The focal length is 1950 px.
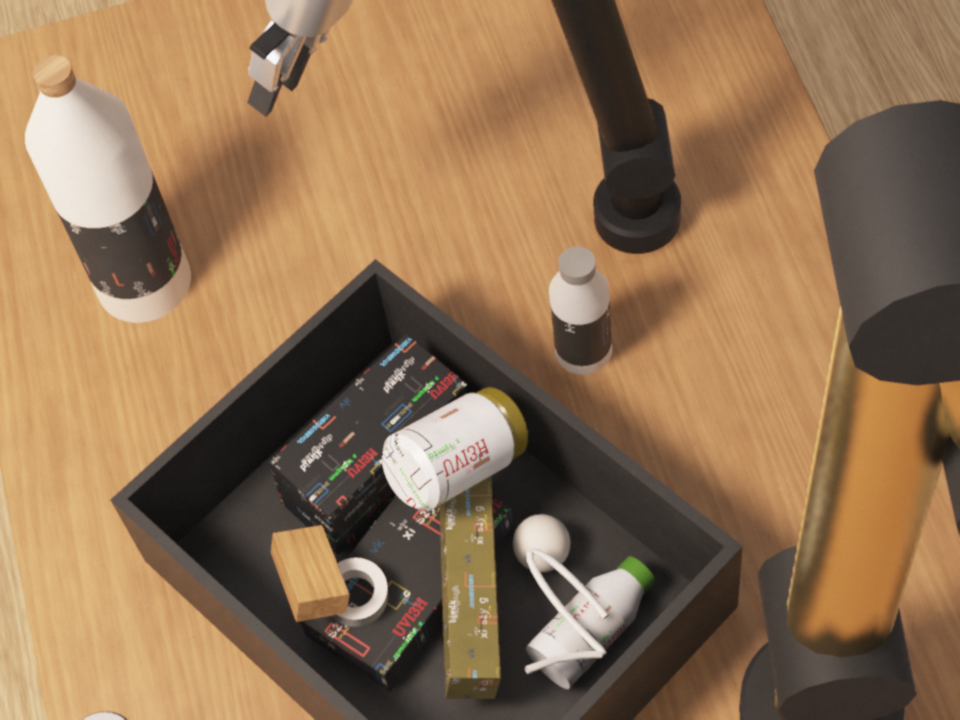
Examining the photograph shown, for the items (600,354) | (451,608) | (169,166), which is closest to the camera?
(451,608)

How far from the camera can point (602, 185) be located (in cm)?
176.8

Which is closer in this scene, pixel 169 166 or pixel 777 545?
pixel 777 545

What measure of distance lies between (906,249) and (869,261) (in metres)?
0.02

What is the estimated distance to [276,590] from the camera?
5.349 feet

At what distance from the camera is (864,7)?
8.933 feet

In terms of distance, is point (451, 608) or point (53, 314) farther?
point (53, 314)

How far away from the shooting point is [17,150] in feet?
6.20

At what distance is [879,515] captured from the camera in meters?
1.14

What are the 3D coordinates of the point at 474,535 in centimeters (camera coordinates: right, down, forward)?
(-0.4, 14.0, 155.4)

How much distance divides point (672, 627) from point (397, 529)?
0.26 m

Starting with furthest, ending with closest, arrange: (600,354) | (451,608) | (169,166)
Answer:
(169,166) → (600,354) → (451,608)

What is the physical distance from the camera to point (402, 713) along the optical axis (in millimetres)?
1567

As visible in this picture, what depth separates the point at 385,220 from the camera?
181.1cm

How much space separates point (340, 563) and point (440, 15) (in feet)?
2.04

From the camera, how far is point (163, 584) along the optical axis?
1.65 metres

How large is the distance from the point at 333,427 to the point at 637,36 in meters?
0.55

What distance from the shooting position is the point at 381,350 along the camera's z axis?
5.689 ft

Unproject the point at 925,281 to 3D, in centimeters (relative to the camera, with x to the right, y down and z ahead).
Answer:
(20.5, -3.6, 89.8)

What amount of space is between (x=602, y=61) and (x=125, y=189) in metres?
0.41

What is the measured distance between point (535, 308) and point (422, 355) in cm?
16.4

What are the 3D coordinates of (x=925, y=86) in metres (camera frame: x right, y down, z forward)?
(0.604, -0.371, 2.647)
